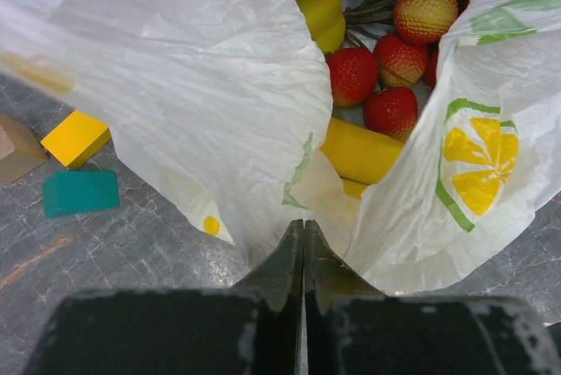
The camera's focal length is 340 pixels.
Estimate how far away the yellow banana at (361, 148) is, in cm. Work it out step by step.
Physical span ≈ 3.3 cm
Edge pixels: (350, 181), (368, 129)
Apparent span = √((368 − 350)² + (181 − 129)²) = 55 px
Depth = focal length × physical span / apparent span = 340 × 3.3 / 55 = 20.4 cm
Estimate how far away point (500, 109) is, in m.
0.151
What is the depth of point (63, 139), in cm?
22.3
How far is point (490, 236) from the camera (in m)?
0.142
